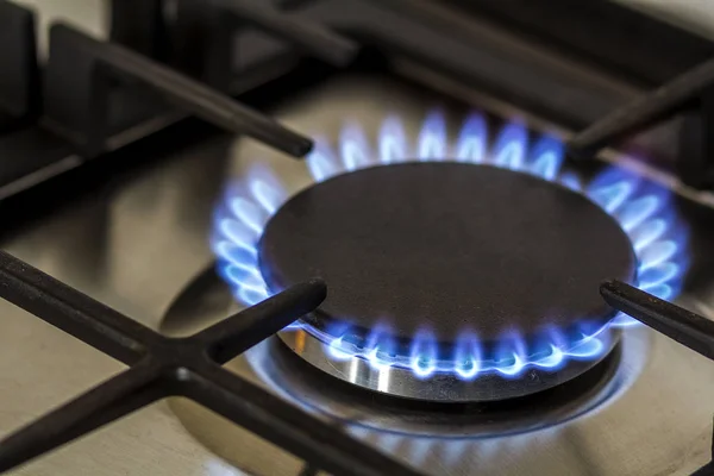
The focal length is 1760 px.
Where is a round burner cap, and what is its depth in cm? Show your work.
Position in the image: (449, 251)
Opposite edges: (260, 244), (634, 262)
Size in pixels = sqrt((634 - 260)^2 + (262 - 244)^2) = 374 px
Real size: about 7.7 cm
Depth = focal length * real size / size in pixels = 1760 * 7.7 / 374 = 36.2 cm
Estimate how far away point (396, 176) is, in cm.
38.9
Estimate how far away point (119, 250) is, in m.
0.38
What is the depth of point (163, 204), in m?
0.40
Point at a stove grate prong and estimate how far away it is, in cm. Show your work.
Position in the image: (148, 76)
Opposite edges: (48, 69), (312, 143)
Size in pixels = sqrt((312 - 48)^2 + (143 - 69)^2) = 274 px
Real size: about 6.2 cm
Depth = focal length * real size / size in pixels = 1760 * 6.2 / 274 = 39.8 cm
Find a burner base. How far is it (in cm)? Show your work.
Position in the image: (438, 381)
Opposite edges: (279, 336), (593, 367)
Size in pixels = sqrt((593 - 279)^2 + (367 - 336)^2) = 316 px
Real size: about 6.1 cm
Depth = focal length * real size / size in pixels = 1760 * 6.1 / 316 = 34.0 cm
